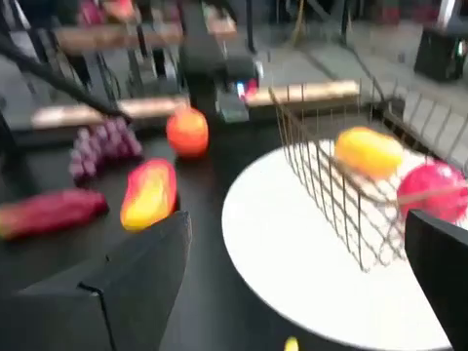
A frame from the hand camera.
**Is the small round orange at (185, 127) leftward or rightward of the gripper?**
left

**how far ahead of the gripper tips is the small round orange at (185, 127) along its axis
Use cm. Just the number.**
40.4

